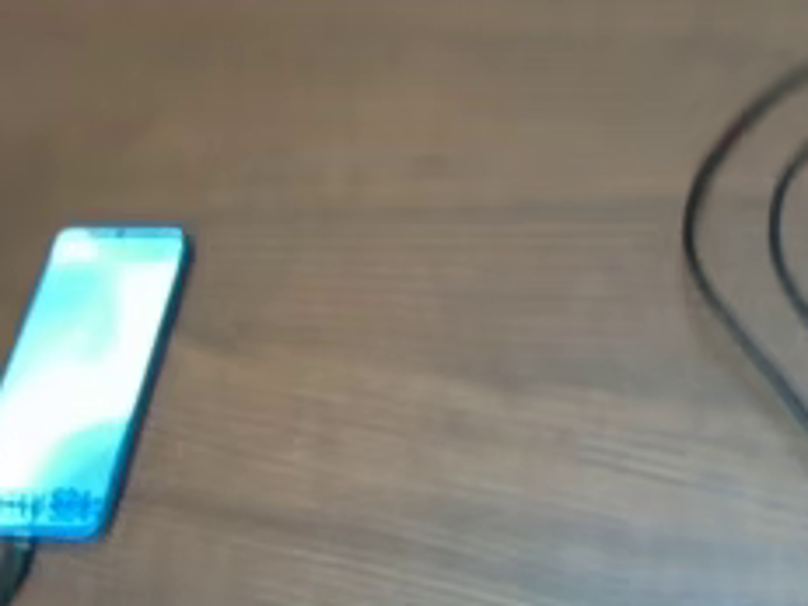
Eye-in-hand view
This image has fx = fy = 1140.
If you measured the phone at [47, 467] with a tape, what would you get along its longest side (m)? 0.159 metres or so.
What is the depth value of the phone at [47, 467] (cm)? Roughly 50.8 centimetres from the viewpoint.
